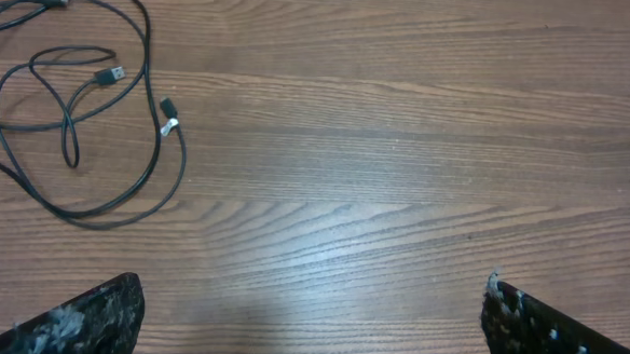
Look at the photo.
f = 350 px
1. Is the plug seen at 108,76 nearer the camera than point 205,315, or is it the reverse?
Point 205,315.
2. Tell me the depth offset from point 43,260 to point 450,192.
Approx. 0.07 meters.
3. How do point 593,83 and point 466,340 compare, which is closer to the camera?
Point 466,340.
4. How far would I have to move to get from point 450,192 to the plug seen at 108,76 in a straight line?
Approx. 0.42 meters.
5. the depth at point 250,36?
Approx. 0.45 meters.
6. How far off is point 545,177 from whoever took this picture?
Approx. 0.43 meters.
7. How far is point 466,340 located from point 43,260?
Approx. 0.42 meters.
